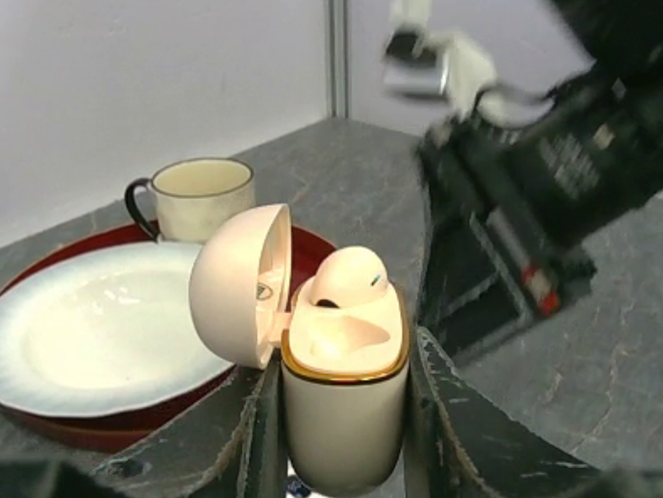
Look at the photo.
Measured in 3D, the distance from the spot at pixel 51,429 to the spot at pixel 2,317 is 4 in.
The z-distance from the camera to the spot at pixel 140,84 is 31 in.
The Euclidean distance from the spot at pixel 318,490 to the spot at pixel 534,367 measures 16 in.
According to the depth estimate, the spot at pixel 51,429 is 17 in from the camera.
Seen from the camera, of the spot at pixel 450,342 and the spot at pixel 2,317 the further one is the spot at pixel 2,317.
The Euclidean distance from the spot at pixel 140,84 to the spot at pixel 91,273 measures 12 in.
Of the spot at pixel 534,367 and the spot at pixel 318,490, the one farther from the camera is the spot at pixel 534,367.
